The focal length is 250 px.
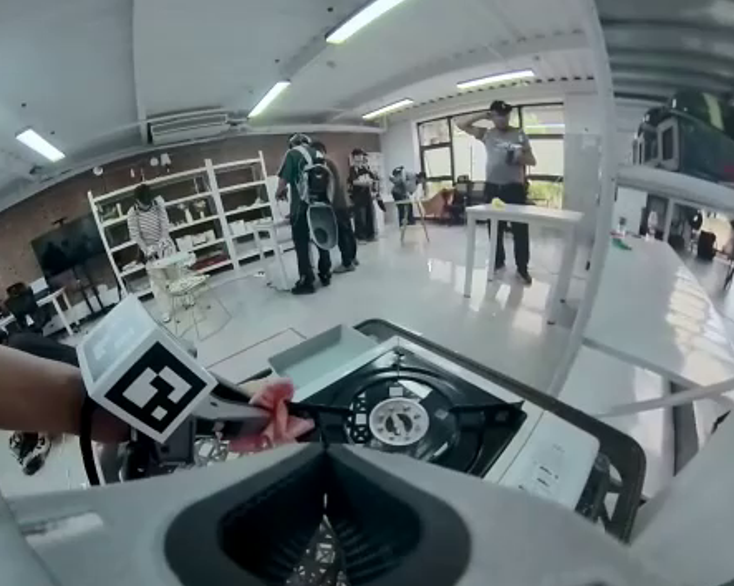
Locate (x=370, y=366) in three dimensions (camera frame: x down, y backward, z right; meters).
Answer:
(0.109, -0.359, 0.006)

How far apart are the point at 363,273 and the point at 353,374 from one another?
2773 mm

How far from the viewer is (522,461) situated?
0.650 feet

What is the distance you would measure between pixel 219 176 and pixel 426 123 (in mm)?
4493

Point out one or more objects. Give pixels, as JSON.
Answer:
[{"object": "brick wall", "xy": [0, 250]}]

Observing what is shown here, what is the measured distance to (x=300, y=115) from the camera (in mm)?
4439

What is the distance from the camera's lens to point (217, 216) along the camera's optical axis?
3749mm

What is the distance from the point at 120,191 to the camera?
2.614 metres

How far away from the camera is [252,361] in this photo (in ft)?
5.227

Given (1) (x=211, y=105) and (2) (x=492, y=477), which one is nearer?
(2) (x=492, y=477)

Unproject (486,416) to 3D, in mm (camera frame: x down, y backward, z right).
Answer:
(137, -256, 140)

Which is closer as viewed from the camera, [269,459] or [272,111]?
[269,459]

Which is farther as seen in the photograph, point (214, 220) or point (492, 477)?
point (214, 220)

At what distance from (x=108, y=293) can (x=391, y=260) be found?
4.552 m

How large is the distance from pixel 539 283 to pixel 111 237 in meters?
5.719

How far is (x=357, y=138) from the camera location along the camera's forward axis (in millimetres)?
5392

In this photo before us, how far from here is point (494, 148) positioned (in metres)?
2.238

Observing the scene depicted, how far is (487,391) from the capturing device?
0.294 metres
